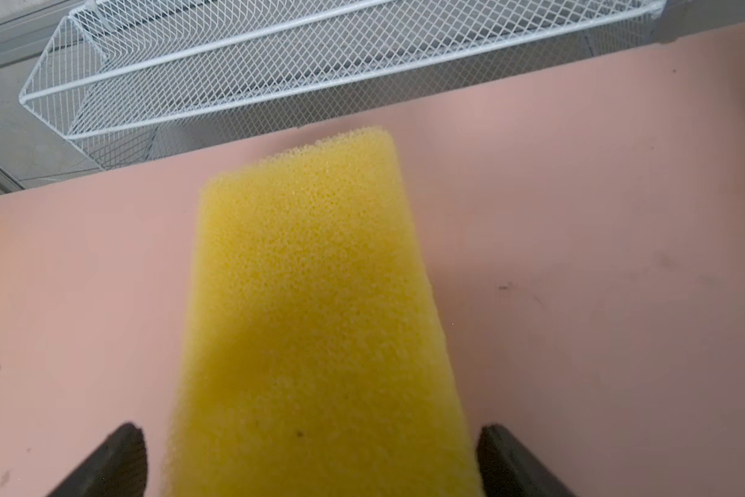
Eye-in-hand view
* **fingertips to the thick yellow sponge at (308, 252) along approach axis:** 31 millimeters
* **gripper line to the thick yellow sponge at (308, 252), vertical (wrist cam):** up 29 millimeters
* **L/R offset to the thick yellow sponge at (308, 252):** left 3 millimeters
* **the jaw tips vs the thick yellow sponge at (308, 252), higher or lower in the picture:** lower
